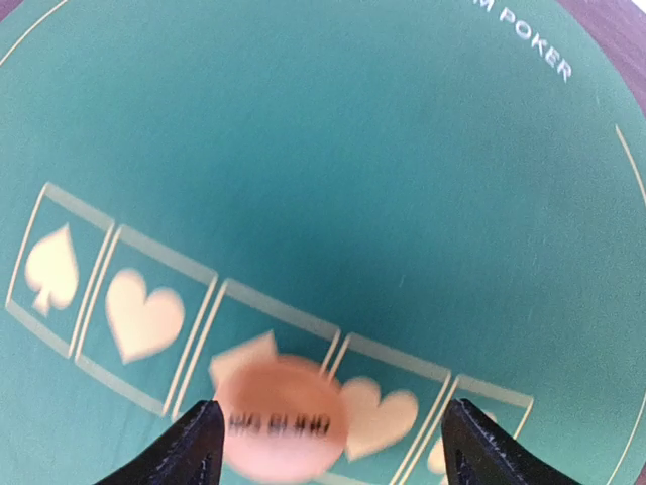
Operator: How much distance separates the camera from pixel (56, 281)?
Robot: Close to 10.4 cm.
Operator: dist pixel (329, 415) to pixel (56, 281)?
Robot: Estimated: 11.6 cm.
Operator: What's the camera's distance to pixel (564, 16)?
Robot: 13.4 cm from the camera.
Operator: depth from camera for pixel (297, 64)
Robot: About 11.8 cm from the camera.
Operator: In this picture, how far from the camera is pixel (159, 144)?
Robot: That's 11.2 cm.
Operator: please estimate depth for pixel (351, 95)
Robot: It's roughly 11.8 cm from the lens.
